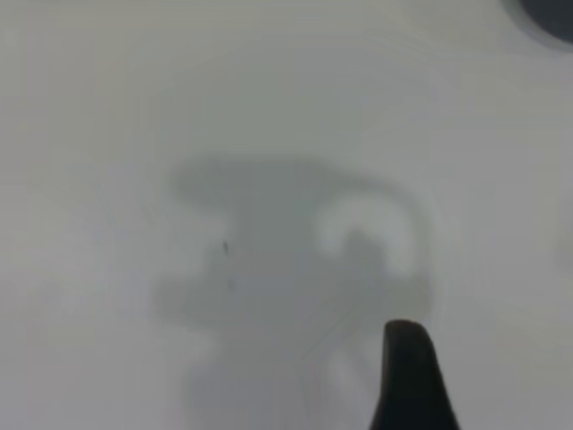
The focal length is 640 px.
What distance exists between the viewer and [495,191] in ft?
1.29

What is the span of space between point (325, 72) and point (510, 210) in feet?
0.47

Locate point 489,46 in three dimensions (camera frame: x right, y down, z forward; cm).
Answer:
(12.4, -10.3, 39.2)

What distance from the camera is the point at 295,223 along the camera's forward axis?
1.308 ft

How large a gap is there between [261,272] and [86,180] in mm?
124

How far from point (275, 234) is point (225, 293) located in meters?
0.05

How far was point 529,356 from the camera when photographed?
0.39 metres

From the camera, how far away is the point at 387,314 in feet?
1.30

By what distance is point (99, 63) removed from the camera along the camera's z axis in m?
0.40

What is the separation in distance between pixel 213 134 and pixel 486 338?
0.21 metres

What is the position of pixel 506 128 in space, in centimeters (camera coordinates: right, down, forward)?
(13.5, -5.3, 39.2)

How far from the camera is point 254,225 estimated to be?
0.40m

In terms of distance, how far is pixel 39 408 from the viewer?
1.340 feet

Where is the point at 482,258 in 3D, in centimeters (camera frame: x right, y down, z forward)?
(12.1, 2.7, 39.3)

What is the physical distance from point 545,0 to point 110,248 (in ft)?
0.96

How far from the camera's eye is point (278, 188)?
399mm

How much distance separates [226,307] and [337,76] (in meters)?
0.16

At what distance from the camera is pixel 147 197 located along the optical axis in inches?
15.87
